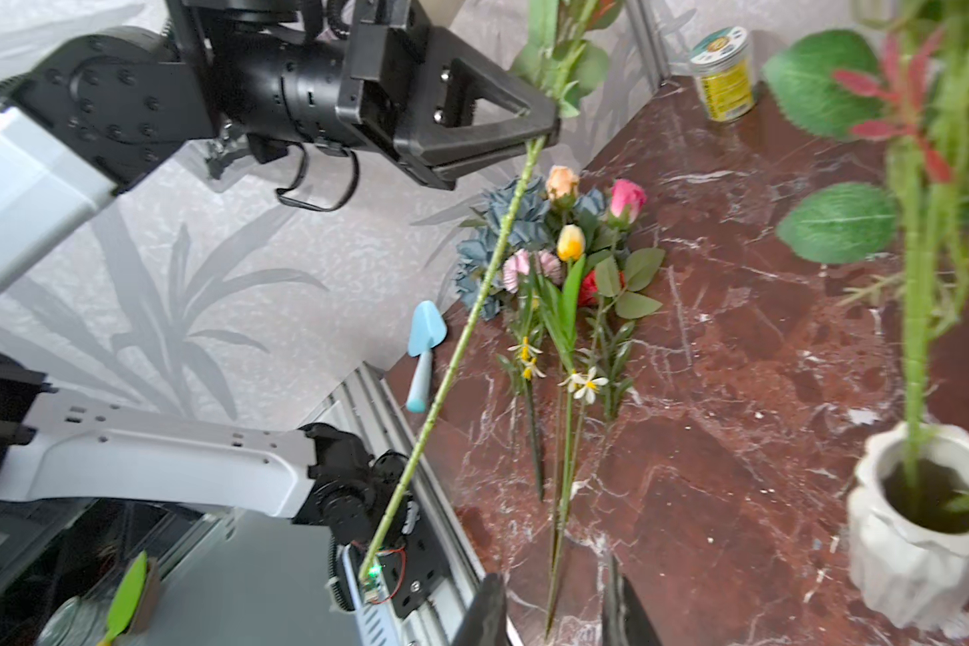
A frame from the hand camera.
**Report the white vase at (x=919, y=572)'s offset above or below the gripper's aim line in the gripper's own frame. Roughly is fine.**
Down: 87 millimeters

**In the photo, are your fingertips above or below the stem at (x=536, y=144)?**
Below

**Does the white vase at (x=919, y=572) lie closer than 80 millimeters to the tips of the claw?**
No

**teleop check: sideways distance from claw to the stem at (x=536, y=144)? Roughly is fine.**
Left: 11 millimeters

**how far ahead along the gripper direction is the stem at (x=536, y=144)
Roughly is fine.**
About 220 millimeters

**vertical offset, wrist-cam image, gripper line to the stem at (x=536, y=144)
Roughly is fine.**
Up: 64 millimeters

